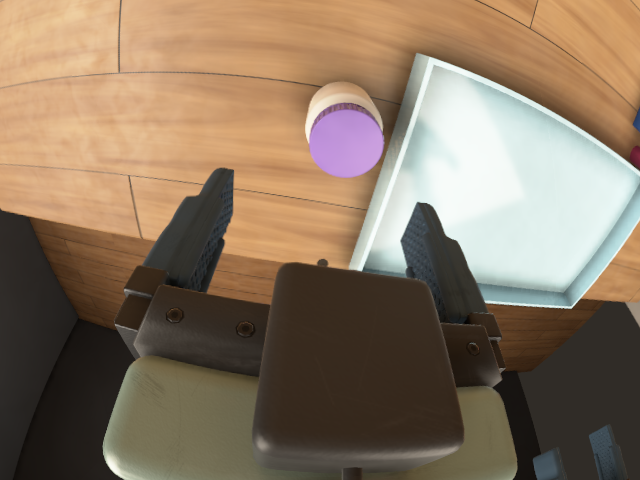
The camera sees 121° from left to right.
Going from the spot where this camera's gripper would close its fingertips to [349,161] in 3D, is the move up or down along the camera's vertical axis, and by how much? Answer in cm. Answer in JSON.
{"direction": "up", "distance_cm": 4.4}

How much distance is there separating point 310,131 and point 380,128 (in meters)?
0.054

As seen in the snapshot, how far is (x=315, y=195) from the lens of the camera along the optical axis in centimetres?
36.7

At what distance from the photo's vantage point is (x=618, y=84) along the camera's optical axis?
0.227 m

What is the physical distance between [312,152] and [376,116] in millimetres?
65

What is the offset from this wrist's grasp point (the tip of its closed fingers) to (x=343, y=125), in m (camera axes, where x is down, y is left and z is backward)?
(-0.067, -0.016, -0.055)

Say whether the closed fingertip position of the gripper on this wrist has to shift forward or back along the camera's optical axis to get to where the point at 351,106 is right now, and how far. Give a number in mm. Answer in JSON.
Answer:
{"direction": "forward", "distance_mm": 52}

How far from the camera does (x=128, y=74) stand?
26.1 centimetres

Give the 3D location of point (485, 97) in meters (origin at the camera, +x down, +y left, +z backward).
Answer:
(-0.156, -0.181, -0.271)

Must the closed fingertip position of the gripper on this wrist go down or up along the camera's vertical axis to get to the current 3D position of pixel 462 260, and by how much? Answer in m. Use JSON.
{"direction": "down", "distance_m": 0.026}

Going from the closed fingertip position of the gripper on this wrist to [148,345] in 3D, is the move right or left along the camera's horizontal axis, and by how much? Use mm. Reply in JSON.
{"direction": "left", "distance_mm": 40}

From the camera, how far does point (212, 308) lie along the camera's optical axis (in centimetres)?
6.9

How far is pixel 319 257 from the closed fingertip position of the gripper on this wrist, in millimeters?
278

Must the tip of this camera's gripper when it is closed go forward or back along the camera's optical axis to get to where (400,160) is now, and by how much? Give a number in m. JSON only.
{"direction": "forward", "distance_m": 0.129}

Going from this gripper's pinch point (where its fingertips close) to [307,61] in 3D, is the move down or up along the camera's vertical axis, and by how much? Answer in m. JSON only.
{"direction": "up", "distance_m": 0.161}

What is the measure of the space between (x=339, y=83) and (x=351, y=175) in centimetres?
10.3

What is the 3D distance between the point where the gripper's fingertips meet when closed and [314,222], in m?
0.236

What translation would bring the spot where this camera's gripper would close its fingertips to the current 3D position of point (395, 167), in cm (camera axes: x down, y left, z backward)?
(-5.5, -7.4, -13.4)

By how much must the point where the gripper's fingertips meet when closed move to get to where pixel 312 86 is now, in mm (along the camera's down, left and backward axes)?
(-140, 9, -125)

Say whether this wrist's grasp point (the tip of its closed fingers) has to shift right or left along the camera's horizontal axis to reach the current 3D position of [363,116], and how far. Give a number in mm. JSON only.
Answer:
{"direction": "right", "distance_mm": 30}
